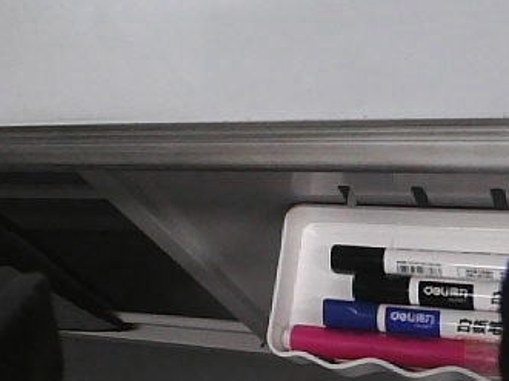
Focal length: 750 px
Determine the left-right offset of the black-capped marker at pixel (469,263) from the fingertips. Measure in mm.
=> The lateral move that lines the hand up with the black-capped marker at pixel (469,263) is 106 millimetres right.
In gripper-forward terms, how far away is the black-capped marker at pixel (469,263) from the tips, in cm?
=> Moving straight along its axis, the tool tip reaches the level of the black-capped marker at pixel (469,263) after 24.6 centimetres.
